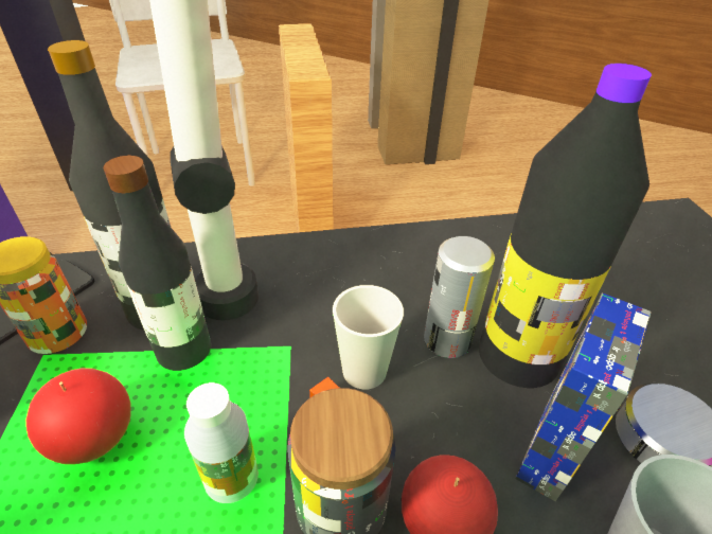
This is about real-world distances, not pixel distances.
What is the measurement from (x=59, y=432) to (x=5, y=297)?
0.160m

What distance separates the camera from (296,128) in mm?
1364

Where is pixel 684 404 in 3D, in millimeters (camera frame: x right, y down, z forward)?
(307, 128, 471)

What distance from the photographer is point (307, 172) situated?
146.1cm

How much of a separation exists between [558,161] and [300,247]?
38.6cm

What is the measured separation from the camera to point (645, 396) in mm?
476

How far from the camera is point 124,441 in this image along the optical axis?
465 mm

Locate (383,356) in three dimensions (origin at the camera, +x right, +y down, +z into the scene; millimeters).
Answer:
(25, 86, 476)

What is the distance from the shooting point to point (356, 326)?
0.519m

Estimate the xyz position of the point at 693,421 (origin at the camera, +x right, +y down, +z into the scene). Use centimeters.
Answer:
(30.6, 14.0, 45.8)

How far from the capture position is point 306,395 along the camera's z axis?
19.98 inches

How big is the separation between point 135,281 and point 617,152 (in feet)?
1.323

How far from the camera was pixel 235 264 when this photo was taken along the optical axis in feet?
1.822

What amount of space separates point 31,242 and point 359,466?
400mm

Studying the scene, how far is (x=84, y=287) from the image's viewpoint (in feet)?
1.997

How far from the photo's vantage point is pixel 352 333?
1.466 ft

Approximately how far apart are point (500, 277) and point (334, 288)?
22.1 cm

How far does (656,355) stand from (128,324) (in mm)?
598
